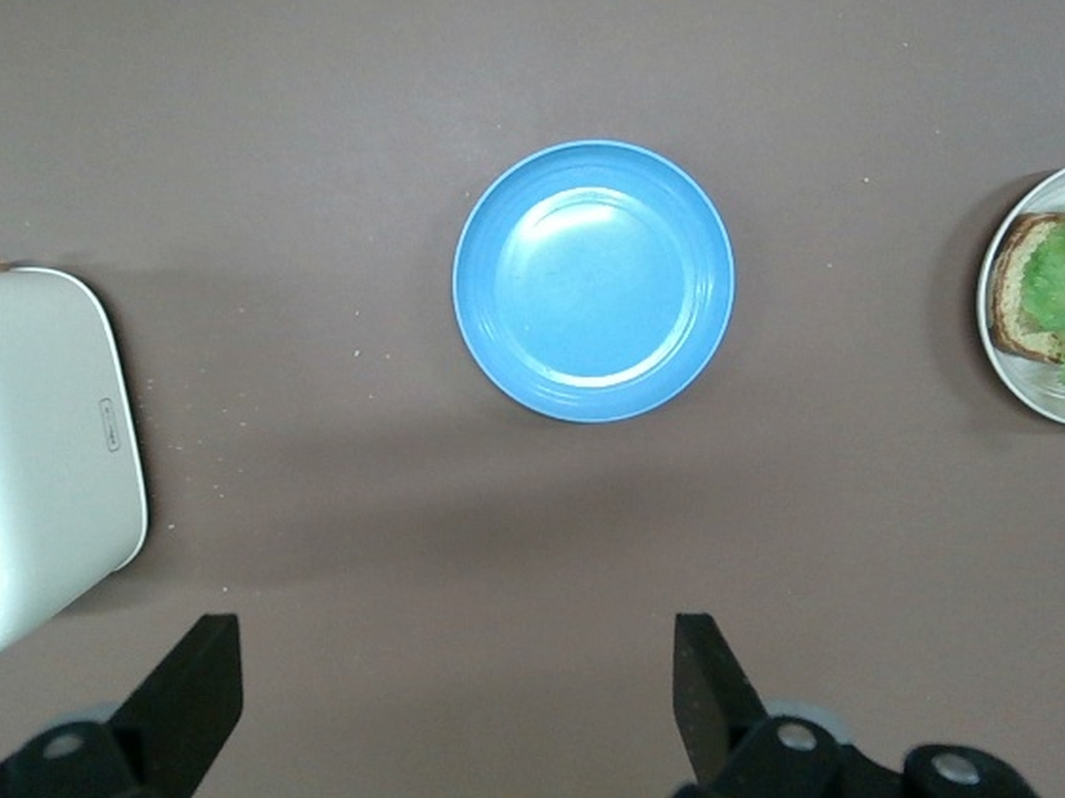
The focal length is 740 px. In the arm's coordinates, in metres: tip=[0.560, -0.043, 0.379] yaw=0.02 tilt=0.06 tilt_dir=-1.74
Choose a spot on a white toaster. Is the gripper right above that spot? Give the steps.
White toaster: at (18, 471)
Going straight down, the gripper lands at: (498, 359)
Error right in the image ≈ -0.271 m
Error up in the image ≈ -0.038 m
Image right, in the arm's axes = (cos(yaw), sin(yaw)) = (cos(0.02), sin(0.02)) = (1.000, 0.020)
Image up, in the arm's axes = (-sin(yaw), cos(yaw)) = (-0.020, 1.000)
Move = error right × image right + error up × image up = -0.271 × (1.000, 0.020) + (-0.038) × (-0.020, 1.000) = (-0.270, -0.043) m
Target = tip + move = (0.560, -0.043) + (-0.270, -0.043) = (0.290, -0.086) m
Length of the move = √((-0.270)² + (-0.043)²) = 0.273 m
Lined up (within 0.02 m)? 0.273 ≥ 0.02, so no
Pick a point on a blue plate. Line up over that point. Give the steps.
Blue plate: at (595, 272)
Going straight down, the gripper lands at: (498, 359)
Error right in the image ≈ 0.071 m
Error up in the image ≈ 0.062 m
Image right, in the arm's axes = (cos(yaw), sin(yaw)) = (cos(0.02), sin(0.02)) = (1.000, 0.020)
Image up, in the arm's axes = (-sin(yaw), cos(yaw)) = (-0.020, 1.000)
Move = error right × image right + error up × image up = 0.071 × (1.000, 0.020) + 0.062 × (-0.020, 1.000) = (0.070, 0.063) m
Target = tip + move = (0.560, -0.043) + (0.070, 0.063) = (0.630, 0.020) m
Length of the move = √(0.070² + 0.063²) = 0.094 m
Lined up to begin with (within 0.02 m)? 0.094 ≥ 0.02, so no
